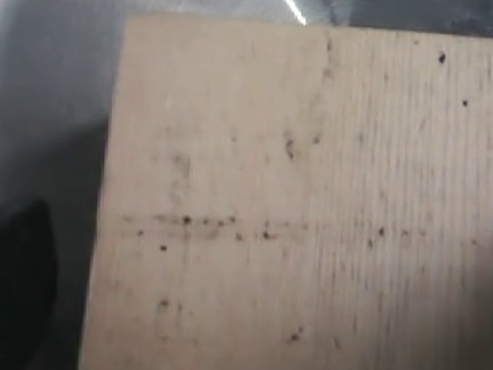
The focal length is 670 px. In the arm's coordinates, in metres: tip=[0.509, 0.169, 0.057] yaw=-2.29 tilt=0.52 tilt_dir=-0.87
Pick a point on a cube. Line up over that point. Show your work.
Cube: at (319, 247)
Spot straight below the gripper: (312, 284)
Gap right in the image ≈ 0.000 m
Gap up in the image ≈ 0.007 m
Image right, in the arm's axes = (cos(yaw), sin(yaw)) = (cos(-2.29), sin(-2.29)) = (-0.659, -0.752)
Image up, in the arm's axes = (-sin(yaw), cos(yaw)) = (0.752, -0.659)
Move = gap right × image right + gap up × image up = 0.000 × (-0.659, -0.752) + 0.007 × (0.752, -0.659) = (0.005, -0.005) m
Goal = tip + move = (0.509, 0.169) + (0.005, -0.005) = (0.514, 0.164) m
Distance to move = √(0.005² + (-0.005)²) = 0.007 m
Already lined up (within 0.02 m)? 0.007 < 0.02, so yes
